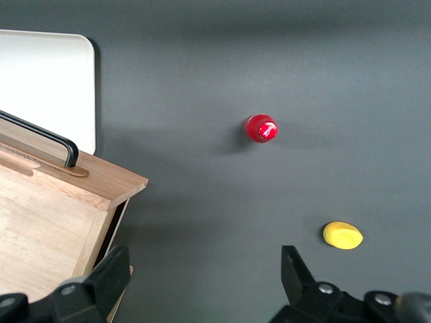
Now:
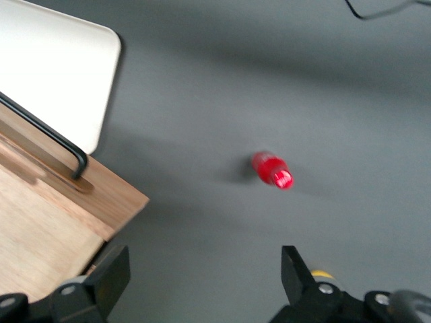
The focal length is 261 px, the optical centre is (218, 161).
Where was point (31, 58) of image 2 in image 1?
[18, 81]
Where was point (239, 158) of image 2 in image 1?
[230, 128]
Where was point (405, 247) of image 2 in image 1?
[417, 179]
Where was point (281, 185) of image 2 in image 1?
[267, 135]
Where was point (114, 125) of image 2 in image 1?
[107, 125]
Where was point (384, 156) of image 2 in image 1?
[373, 92]
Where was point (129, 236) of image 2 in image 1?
[146, 226]
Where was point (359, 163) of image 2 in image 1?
[350, 105]
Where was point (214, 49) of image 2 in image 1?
[181, 29]
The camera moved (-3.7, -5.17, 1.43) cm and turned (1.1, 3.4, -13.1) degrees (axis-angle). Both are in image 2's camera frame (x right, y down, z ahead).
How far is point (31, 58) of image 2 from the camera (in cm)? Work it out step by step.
Match in image 1: (18, 81)
Lens distortion: small
Without the rotation = (18, 81) rotated by (-1.1, -3.4, 13.1) degrees = (18, 36)
Shift in y = 36 - 58 = -22 px
Pixels from centre = 36 - 161 = -125 px
Depth = (focal length * move down - pixels from centre * move ahead) / shift = (261 * (-5.17) - (-125) * 1.43) / (-22) = (-1349.37 - (-178.75)) / (-22) = -1170.62 / (-22) = 53.2 cm
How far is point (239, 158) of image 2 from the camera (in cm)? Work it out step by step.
Match in image 1: (230, 128)
Lens distortion: small
Without the rotation = (230, 128) rotated by (-1.1, -3.4, 13.1) degrees = (221, 135)
Shift in y = 135 - 158 = -23 px
Pixels from centre = 135 - 161 = -26 px
Depth = (focal length * move down - pixels from centre * move ahead) / shift = (261 * (-5.17) - (-26) * 1.43) / (-23) = (-1349.37 - (-37.18)) / (-23) = -1312.19 / (-23) = 57.1 cm
